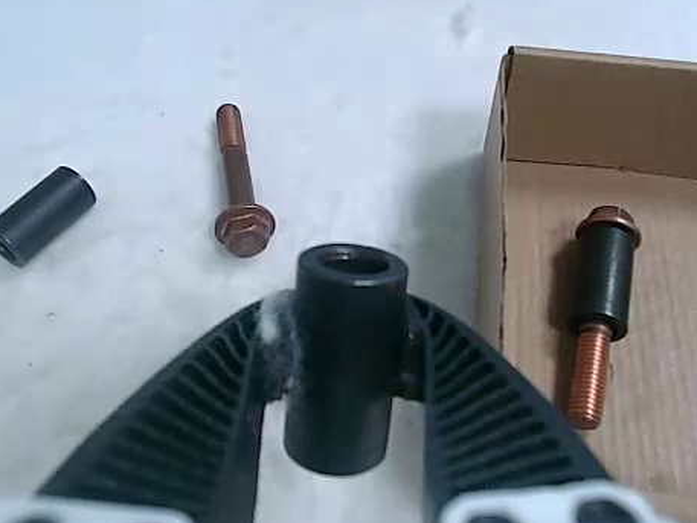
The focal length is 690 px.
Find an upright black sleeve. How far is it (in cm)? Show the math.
Pixel: (345, 348)
Edges: (339, 474), (357, 246)
Span in pixels = √((357 − 339)² + (474 − 246)²) = 229 px
Real span ≈ 4.1 cm
Distance = focal length × real span ÷ span in pixels = 690 × 4.1 ÷ 229 = 12.4 cm
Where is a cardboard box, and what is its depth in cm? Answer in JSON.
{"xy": [668, 113], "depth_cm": 23.8}
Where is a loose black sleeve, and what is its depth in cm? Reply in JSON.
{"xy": [38, 214], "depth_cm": 23.5}
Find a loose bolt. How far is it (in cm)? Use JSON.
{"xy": [237, 182], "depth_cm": 25.4}
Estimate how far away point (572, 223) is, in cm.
24.7
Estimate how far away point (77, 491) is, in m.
0.08
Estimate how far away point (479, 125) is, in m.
0.29
